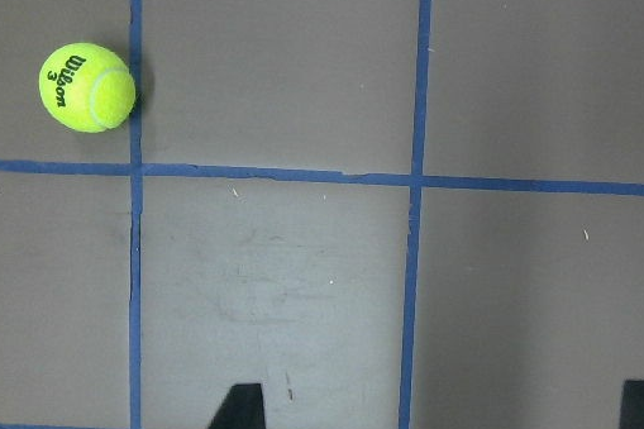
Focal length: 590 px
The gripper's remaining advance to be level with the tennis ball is 303 millimetres.
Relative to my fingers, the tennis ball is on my left.
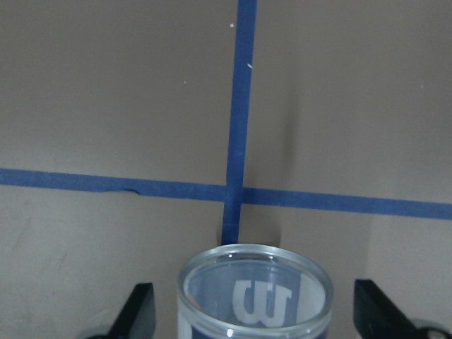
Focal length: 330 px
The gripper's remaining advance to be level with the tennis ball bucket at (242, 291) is 40 millimetres.
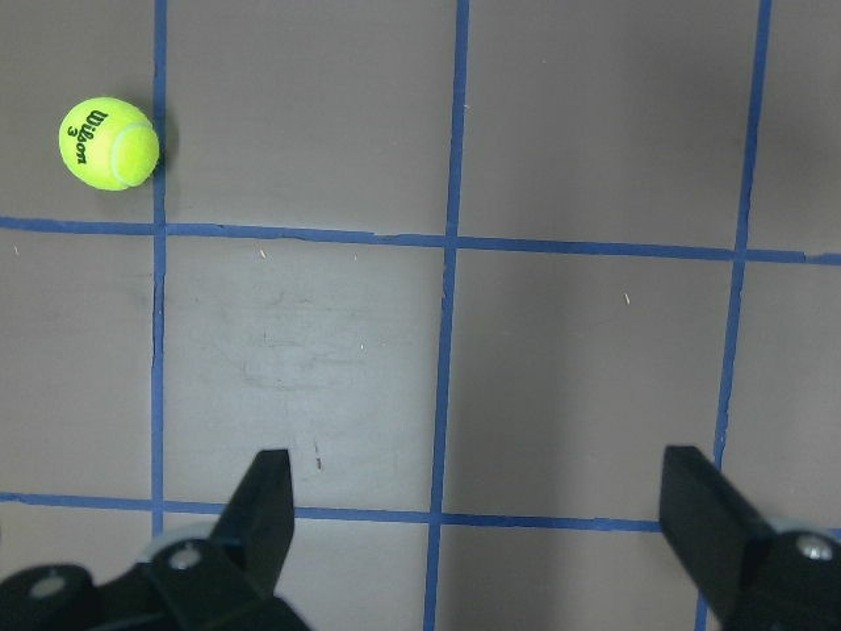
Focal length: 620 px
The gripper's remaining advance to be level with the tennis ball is 302 millimetres.
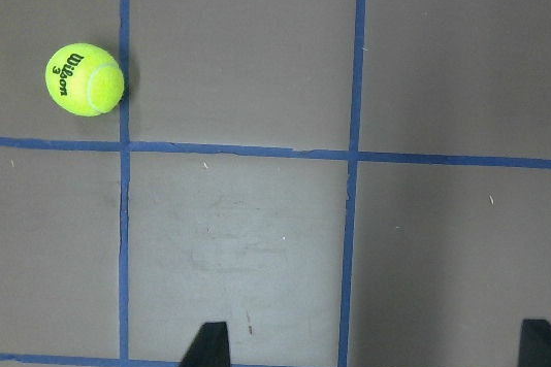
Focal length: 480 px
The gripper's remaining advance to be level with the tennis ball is 303 millimetres.
